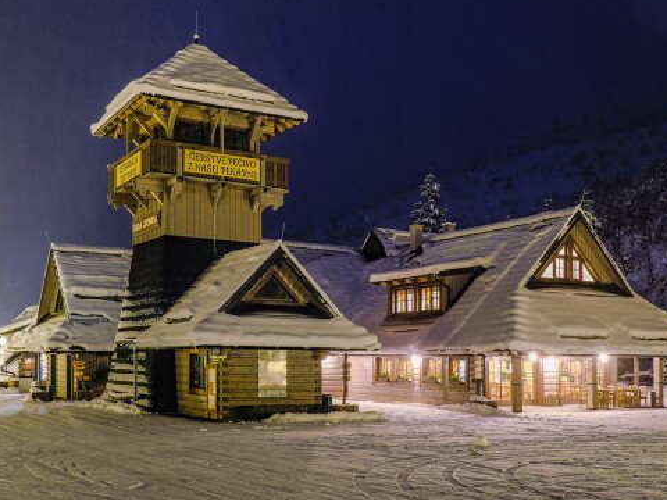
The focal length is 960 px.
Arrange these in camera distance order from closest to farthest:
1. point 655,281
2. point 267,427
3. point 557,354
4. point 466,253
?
point 267,427, point 557,354, point 466,253, point 655,281

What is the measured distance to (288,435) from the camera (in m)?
23.1

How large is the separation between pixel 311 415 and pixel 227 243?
8107 millimetres

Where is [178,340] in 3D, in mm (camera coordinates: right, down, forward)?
(-4480, 2633, 27921)

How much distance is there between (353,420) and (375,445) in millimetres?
7355

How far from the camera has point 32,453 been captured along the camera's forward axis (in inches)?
748

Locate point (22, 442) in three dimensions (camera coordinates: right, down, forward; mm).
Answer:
(-6830, 4234, 21324)

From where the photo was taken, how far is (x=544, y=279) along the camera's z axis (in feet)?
117

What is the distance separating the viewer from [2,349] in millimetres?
46257

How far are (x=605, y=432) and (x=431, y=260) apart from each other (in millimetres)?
17612

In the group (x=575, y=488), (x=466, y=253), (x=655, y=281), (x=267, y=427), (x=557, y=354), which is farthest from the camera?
(x=655, y=281)

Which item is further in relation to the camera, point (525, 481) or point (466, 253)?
point (466, 253)

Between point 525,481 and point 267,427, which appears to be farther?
point 267,427

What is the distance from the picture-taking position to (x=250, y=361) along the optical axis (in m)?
28.5

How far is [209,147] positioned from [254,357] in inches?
313

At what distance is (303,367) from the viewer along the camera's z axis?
2937 centimetres

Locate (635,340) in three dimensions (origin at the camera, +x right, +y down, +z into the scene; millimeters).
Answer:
(10711, 3227, 33816)

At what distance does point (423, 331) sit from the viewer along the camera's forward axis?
36.6 meters

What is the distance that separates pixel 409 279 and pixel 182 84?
42.2 feet

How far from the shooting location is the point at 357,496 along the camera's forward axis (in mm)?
13542

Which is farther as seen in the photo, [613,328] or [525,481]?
[613,328]

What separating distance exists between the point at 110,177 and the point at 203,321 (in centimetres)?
1064

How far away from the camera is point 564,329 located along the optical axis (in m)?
32.5
